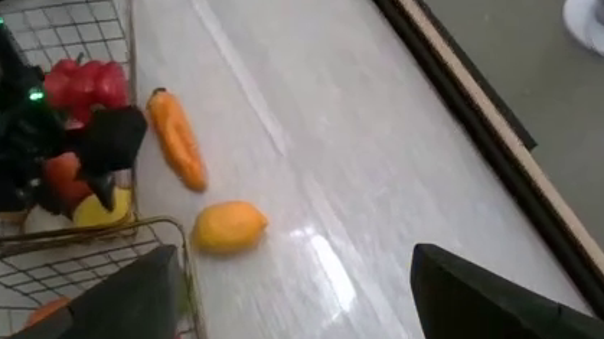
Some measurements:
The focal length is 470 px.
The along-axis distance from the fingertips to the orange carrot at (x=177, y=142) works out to 413 mm.
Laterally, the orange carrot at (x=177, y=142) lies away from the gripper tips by 94 mm left.
